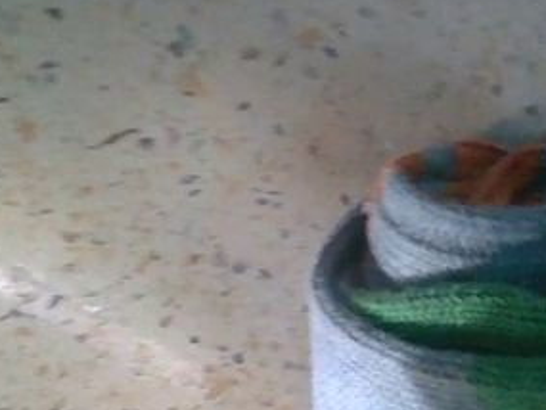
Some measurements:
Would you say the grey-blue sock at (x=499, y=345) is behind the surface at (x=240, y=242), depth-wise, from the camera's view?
No.
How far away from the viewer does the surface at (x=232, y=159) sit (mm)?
124 mm.
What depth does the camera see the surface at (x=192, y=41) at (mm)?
114 mm.
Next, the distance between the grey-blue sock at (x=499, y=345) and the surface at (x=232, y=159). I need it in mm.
52 mm.
